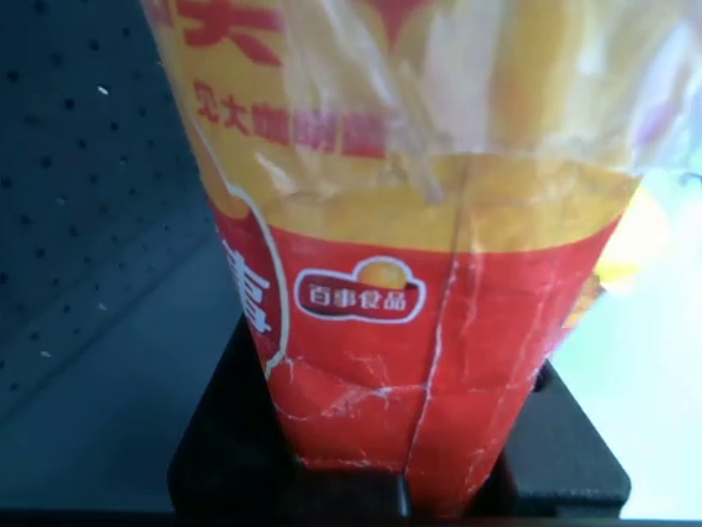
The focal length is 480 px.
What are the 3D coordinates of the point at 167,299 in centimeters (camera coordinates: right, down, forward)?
(-14.3, 2.8, 36.8)

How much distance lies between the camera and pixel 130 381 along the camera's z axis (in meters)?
0.32

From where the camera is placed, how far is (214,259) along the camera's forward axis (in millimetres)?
403

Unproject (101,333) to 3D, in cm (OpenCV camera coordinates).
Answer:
(-18.0, 5.0, 33.7)

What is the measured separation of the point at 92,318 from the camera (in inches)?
12.88

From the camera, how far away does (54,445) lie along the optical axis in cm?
28.0

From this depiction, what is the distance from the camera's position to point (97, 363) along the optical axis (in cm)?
32.1

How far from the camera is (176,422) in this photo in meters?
0.30

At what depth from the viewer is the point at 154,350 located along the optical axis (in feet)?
1.10

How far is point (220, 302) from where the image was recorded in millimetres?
376

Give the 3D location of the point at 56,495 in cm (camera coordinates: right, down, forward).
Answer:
(-16.8, 13.2, 26.1)

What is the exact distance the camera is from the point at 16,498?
25.7 cm
